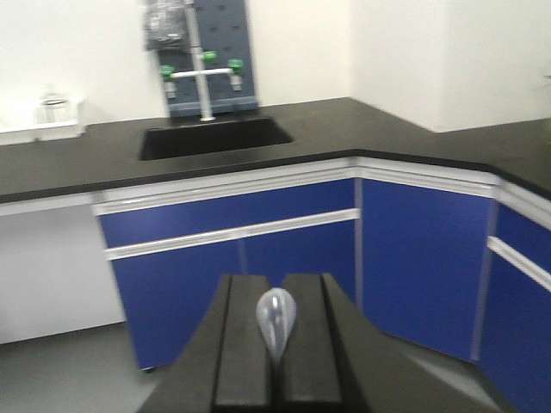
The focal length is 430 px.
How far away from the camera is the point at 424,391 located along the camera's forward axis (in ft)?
0.227

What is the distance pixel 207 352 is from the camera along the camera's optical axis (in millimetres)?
86

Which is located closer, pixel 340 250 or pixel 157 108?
pixel 340 250

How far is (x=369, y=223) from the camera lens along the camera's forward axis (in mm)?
1368

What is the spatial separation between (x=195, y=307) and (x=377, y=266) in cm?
60.9

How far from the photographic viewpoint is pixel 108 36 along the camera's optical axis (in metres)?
1.683

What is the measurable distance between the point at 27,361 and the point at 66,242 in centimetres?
47.2

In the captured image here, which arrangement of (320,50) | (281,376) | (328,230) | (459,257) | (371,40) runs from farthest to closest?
(320,50)
(371,40)
(328,230)
(459,257)
(281,376)

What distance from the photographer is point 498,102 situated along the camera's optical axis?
1.392 metres

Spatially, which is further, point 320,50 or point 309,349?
point 320,50

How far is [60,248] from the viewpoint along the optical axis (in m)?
1.544

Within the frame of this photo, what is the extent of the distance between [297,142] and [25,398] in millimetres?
1238

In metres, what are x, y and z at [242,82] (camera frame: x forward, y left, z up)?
(1.830, 0.145, 0.478)

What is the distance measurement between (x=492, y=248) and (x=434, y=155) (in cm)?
29.8

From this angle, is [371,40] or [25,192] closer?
[25,192]

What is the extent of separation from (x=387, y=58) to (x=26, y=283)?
5.181ft

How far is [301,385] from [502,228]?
1202mm

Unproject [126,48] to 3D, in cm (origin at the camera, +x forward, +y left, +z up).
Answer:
(171.3, 60.0, 58.0)

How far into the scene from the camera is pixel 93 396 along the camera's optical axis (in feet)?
4.617

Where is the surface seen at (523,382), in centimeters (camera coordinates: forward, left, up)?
(114.4, -65.9, -50.7)

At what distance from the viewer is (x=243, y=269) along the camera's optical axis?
1.309 m

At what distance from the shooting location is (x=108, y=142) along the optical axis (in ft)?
4.947

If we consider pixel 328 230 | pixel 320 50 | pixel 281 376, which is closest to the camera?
pixel 281 376
